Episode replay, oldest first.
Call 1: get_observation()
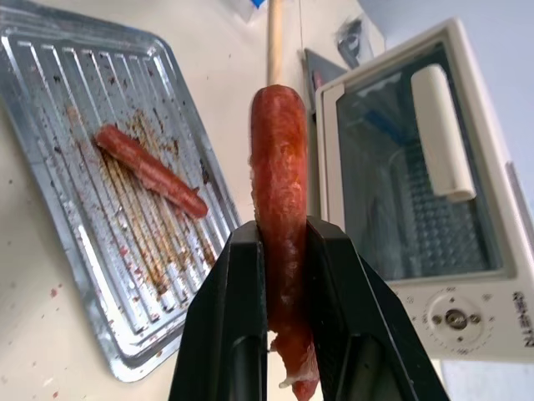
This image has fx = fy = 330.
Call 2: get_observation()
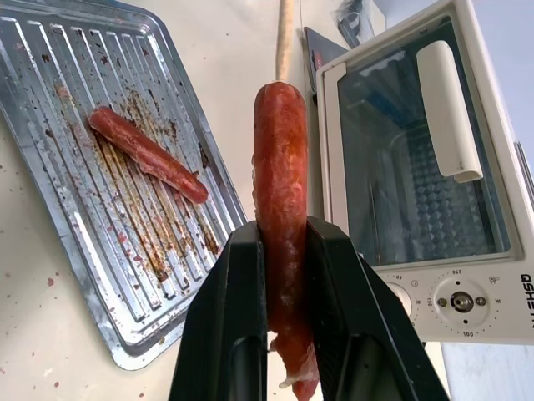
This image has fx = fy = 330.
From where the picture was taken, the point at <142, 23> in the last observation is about 24.4 cm away.
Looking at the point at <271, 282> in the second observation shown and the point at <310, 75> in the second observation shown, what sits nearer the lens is the point at <271, 282> in the second observation shown.
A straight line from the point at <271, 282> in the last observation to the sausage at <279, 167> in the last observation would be 3.0 cm long.
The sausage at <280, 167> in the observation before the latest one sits 8.6 cm from the camera.
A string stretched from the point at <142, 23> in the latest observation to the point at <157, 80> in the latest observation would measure 4.3 cm.
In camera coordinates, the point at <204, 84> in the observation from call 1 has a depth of 30.3 cm.
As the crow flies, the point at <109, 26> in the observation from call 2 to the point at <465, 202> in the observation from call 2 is 30.6 cm.
